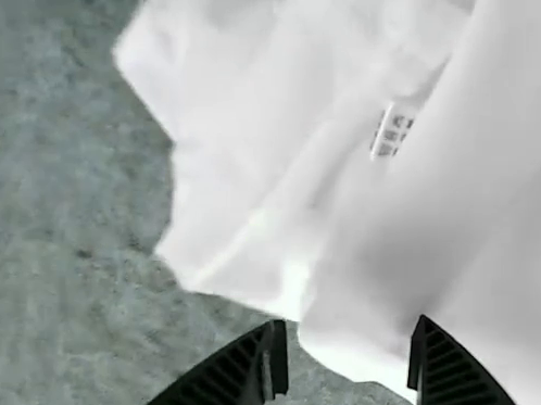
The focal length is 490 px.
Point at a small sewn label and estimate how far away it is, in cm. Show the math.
Position in the image: (395, 124)
Edges: (382, 158), (403, 104)
Span in the image = sqrt((403 - 382)^2 + (158 - 104)^2) = 58 px
Physical span: about 1.6 cm
Depth = focal length * physical span / span in the image = 490 * 1.6 / 58 = 13.5 cm
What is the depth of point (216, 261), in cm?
16.2
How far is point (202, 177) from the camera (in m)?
0.16
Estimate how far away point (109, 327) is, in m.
0.18
